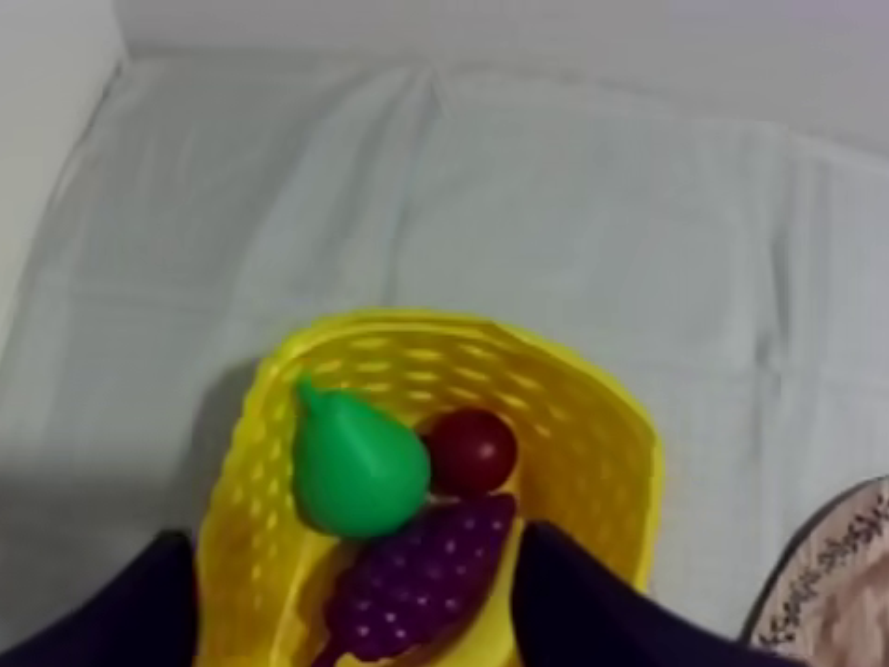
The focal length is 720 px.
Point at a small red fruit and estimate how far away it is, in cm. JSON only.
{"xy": [474, 449], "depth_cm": 36.2}
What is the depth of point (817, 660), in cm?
32.8
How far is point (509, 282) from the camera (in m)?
0.441
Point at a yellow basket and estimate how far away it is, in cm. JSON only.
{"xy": [612, 425], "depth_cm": 31.1}
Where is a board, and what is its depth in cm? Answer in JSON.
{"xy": [880, 593], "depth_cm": 33.6}
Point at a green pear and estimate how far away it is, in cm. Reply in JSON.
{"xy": [358, 466], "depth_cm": 33.6}
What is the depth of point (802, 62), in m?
0.400
